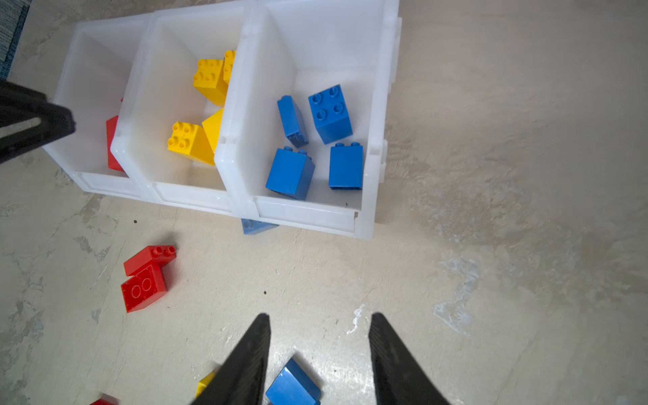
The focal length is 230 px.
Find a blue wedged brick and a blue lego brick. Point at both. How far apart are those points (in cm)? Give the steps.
Blue wedged brick: at (345, 169), depth ≈ 21.9 cm
Blue lego brick: at (327, 103), depth ≈ 20.9 cm
Gap across the image ≈ 5.8 cm
Depth gap = 21.9 - 20.9 = 1.0 cm
Distance = sqrt(gap across the image^2 + depth gap^2) = sqrt(5.8^2 + 1.0^2) = 5.9 cm
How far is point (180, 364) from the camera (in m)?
0.253
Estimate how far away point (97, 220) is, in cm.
32.1
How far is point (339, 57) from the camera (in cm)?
23.8
